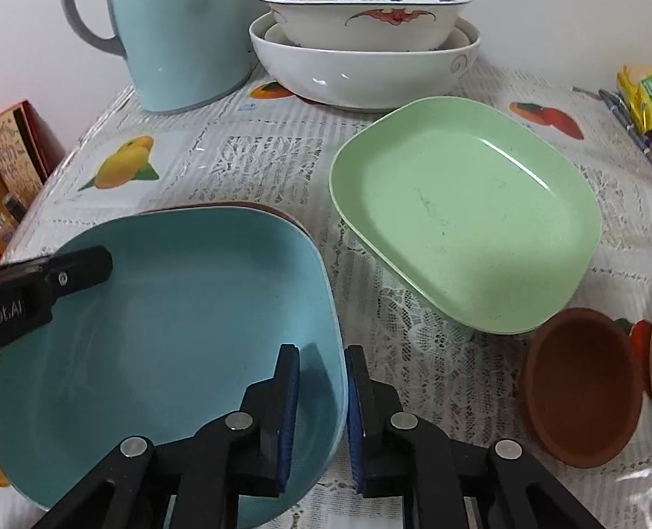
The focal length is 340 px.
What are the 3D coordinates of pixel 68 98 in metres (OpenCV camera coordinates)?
(-0.426, -0.280, 0.399)

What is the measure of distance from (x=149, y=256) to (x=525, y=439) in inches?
7.85

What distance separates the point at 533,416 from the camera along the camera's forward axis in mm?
102

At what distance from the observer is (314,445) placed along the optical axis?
100mm

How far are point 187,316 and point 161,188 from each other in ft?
0.388

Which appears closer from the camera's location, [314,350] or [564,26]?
[314,350]

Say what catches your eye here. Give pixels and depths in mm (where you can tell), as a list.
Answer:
- green plate (457, 218): 188 mm
- brown clay bowl (586, 383): 115 mm
- blue plate (159, 351): 140 mm
- light blue jug (169, 13): 207 mm
- brown plate (261, 206)

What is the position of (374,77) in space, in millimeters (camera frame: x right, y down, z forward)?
(32, -122, 198)

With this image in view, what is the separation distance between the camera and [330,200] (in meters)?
0.200

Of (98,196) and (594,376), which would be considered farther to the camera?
(98,196)

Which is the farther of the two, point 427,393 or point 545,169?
point 545,169

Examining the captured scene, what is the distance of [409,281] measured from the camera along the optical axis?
0.139 meters

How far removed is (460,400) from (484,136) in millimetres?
168

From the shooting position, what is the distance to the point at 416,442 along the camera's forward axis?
2.66 inches

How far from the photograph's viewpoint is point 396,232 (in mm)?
185

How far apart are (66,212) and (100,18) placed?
321 millimetres

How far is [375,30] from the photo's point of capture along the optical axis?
18.6 centimetres

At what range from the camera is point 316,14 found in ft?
0.594
